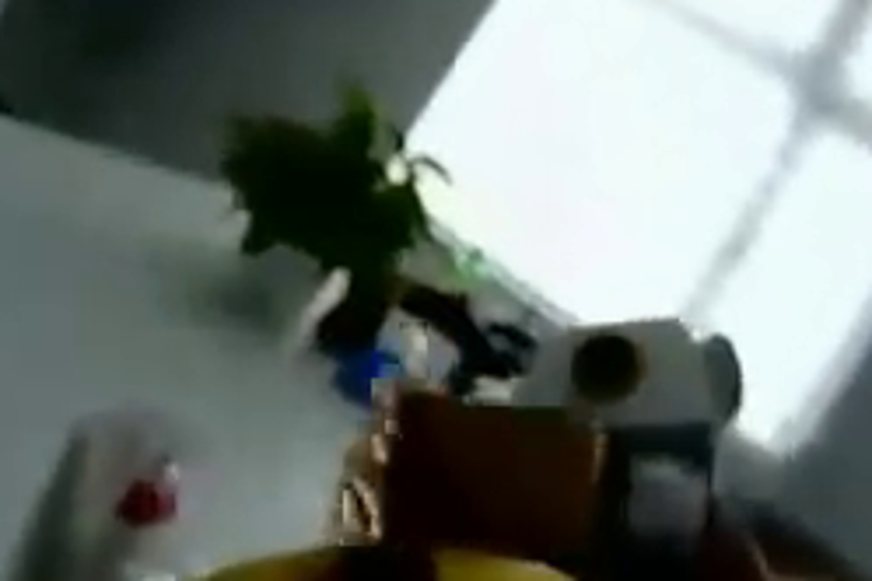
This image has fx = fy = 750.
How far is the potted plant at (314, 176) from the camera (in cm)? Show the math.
Real size ≈ 33.0 cm
Opposite edges: (263, 116), (399, 276)
Size in the image = √((399 − 263)² + (276 − 116)²) = 210 px
Depth = focal length × real size ÷ size in the image = 750 × 33.0 ÷ 210 = 117.9 cm
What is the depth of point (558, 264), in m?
2.354
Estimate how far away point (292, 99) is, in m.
2.759
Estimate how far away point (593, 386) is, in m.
0.249
